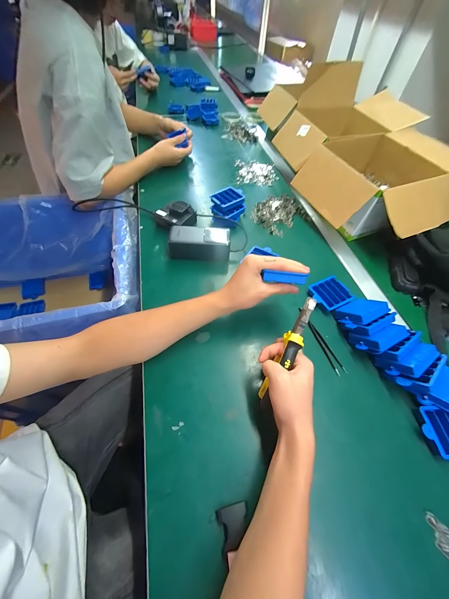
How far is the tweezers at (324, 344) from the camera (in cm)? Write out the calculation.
Edge pixels: (309, 320), (344, 372)
Real size across the line of sight ~ 10.9 cm
Size in the image = sqrt((344 - 309)**2 + (372 - 320)**2) = 63 px
Focal length ~ 230 px
Depth = focal length * real size / size in the image = 230 * 10.9 / 63 = 39.8 cm
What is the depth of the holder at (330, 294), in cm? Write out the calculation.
Edge pixels: (307, 291), (354, 298)
Real size across the line of sight ~ 9.4 cm
Size in the image = sqrt((354 - 307)**2 + (298 - 291)**2) = 48 px
Depth = focal length * real size / size in the image = 230 * 9.4 / 48 = 45.0 cm
